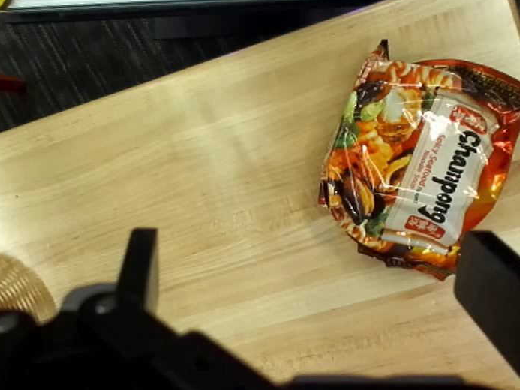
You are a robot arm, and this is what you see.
Q1. Could you tell me the width of the noodle packet @ (x=434, y=116), in cm? Tell me briefly.
A1. Looks like 12.9 cm.

Q2. What's the z-distance of the noodle packet @ (x=434, y=116) from the camera, in cm? Answer in a sentence.
A2. It's roughly 41.2 cm from the lens.

